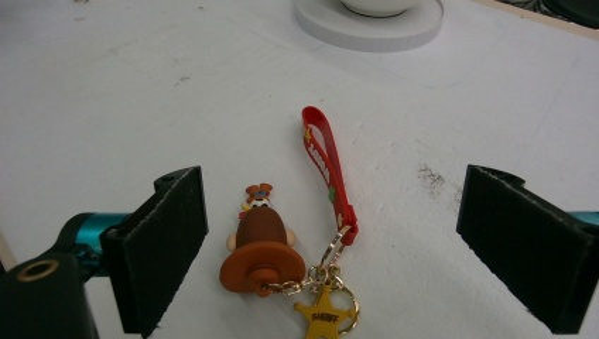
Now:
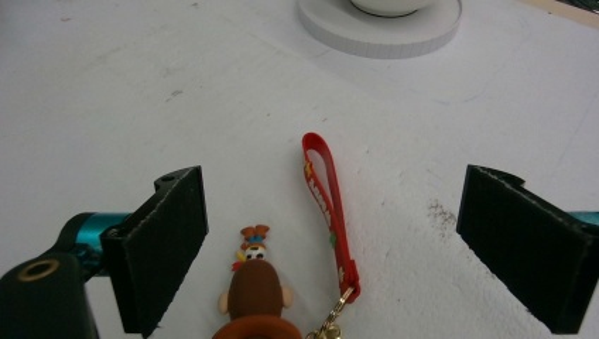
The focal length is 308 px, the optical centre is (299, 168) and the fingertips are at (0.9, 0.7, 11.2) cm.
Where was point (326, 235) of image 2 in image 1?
[325, 193]
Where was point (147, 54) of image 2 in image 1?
[156, 47]
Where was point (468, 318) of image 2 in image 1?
[458, 261]
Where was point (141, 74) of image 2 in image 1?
[151, 63]
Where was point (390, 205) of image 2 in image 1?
[383, 169]
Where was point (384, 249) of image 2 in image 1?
[379, 204]
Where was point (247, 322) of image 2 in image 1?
[255, 247]
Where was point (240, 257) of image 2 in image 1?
[246, 208]
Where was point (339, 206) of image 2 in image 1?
[337, 167]
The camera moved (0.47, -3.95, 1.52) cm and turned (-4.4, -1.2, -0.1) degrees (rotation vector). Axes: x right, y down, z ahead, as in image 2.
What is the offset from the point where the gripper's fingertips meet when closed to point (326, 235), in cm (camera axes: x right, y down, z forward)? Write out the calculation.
In image 1: (325, 193)
Lens distortion: small
Without the rotation = (325, 193) rotated by (4.4, 1.2, 0.1) degrees = (331, 169)
Parallax in y = 169 - 235 = -66 px
Pixels from centre = 169 - 168 = 1 px
Depth = (focal length · move down - pixels from centre · move ahead) / parallax = (308 · (-3.95) - 1 · 1.52) / (-66) = (-1216.6 - 1.52) / (-66) = -1218.12 / (-66) = 18.5 cm
Right of the camera = (x - centre x) · depth / focal length = (326 - 299) · 18.5 / 308 = 1.6 cm
Down from the camera = (y - centre y) · depth / focal length = (235 - 168) · 18.5 / 308 = 4.0 cm
From the fingertips = (right, down, depth) - fingertips = (1.6, 4.0, 18.5) - (0.9, 0.7, 11.2) = (0.7, 3.3, 7.3) cm
Would closing now pinch that exact spot? no
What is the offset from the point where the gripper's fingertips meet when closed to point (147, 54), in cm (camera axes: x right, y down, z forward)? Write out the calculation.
In image 1: (156, 47)
Lens distortion: small
Without the rotation = (156, 47) rotated by (4.4, 1.2, 0.1) degrees = (159, 20)
Parallax in y = 20 - 54 = -34 px
Pixels from centre = 20 - 168 = -148 px
Depth = (focal length · move down - pixels from centre · move ahead) / parallax = (308 · (-3.95) - (-148) · 1.52) / (-34) = (-1216.6 - (-224.96)) / (-34) = -991.64 / (-34) = 29.2 cm
Right of the camera ≈ -14.5 cm
Down from the camera ≈ -11.0 cm
From the fingertips = (right, down, depth) - fingertips = (-14.5, -11.0, 29.2) - (0.9, 0.7, 11.2) = (-15.4, -11.7, 18.0) cm
Would closing now pinch that exact spot? no
